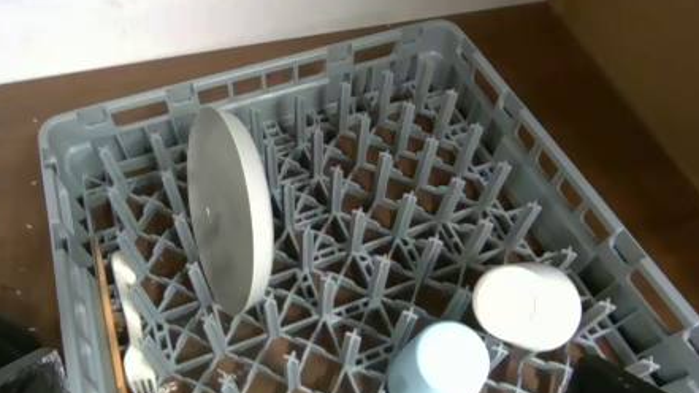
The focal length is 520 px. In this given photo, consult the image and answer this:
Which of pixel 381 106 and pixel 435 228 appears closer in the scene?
pixel 435 228

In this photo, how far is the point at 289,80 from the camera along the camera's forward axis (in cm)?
62.9

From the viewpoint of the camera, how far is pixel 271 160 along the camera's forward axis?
59.9cm

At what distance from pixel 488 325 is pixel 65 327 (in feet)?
1.106

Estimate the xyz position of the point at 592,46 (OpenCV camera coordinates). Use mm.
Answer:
(356, -222, 782)

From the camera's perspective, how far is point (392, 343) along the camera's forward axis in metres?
0.491

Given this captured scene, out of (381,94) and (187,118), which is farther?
(381,94)

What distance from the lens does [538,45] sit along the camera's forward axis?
2.583 ft

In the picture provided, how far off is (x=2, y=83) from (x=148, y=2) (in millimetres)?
241

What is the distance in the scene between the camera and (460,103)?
26.12 inches

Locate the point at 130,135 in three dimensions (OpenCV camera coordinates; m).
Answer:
(-0.251, -0.070, 0.569)

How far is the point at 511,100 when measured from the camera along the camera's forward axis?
0.582 m

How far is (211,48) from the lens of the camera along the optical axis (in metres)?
0.730

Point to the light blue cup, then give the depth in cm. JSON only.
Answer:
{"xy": [438, 371], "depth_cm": 39.8}

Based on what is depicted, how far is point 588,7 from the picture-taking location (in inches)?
30.47

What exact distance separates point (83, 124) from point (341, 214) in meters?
0.297

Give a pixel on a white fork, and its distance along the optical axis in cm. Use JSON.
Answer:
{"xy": [137, 351], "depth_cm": 46.2}

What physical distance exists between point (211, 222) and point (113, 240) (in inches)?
5.18

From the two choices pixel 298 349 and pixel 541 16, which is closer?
pixel 298 349
